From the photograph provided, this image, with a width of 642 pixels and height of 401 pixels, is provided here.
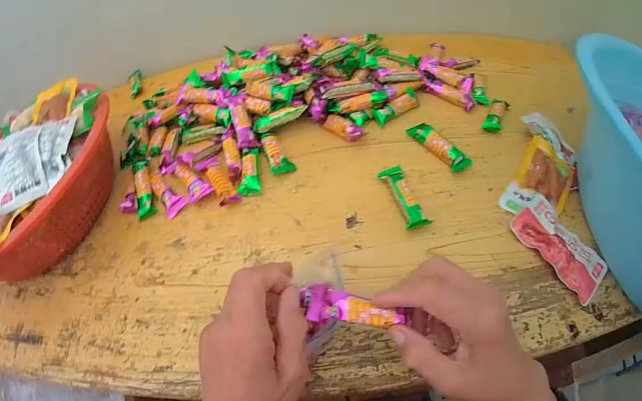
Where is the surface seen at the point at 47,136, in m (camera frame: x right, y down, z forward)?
(-0.347, -0.095, 0.346)

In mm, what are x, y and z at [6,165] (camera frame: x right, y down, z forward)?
(-393, -60, 310)

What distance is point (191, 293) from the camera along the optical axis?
351 millimetres

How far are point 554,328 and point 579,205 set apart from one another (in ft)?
0.606

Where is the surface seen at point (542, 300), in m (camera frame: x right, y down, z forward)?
(0.248, 0.099, 0.318)

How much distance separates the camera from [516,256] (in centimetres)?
35.1

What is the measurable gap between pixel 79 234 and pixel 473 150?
21.52 inches

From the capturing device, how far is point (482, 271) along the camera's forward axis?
1.143 ft

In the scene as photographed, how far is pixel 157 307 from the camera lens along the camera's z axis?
341 millimetres

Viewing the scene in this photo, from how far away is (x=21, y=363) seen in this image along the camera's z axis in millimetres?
294

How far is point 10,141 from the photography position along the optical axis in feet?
1.105

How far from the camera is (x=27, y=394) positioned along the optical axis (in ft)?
0.942

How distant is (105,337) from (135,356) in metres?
0.051

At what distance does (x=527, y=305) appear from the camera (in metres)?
0.318

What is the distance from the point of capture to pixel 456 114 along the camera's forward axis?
19.69 inches
